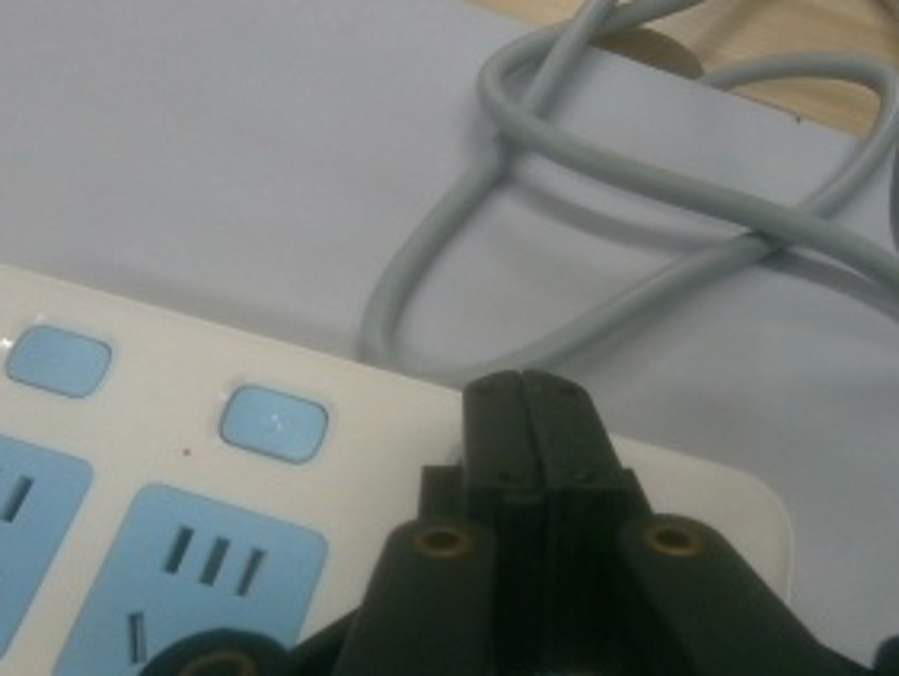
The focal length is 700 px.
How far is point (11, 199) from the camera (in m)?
0.17
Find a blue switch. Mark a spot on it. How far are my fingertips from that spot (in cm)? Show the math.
Where the fingertips would meet: pixel (512, 422), depth ~ 11.2 cm
Blue switch: pixel (275, 422), depth ~ 12.2 cm
Forward = object depth - fingertip depth = 12.2 - 11.2 = 1.0 cm
Right of the fingertips ~ -4.1 cm
Down from the fingertips ~ 0.1 cm
Distance = sqrt(forward**2 + right**2 + down**2) = sqrt(1.0**2 + (-4.1)**2 + 0.1**2) = 4.2 cm
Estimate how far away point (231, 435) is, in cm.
12.1
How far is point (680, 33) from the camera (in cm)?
23.1
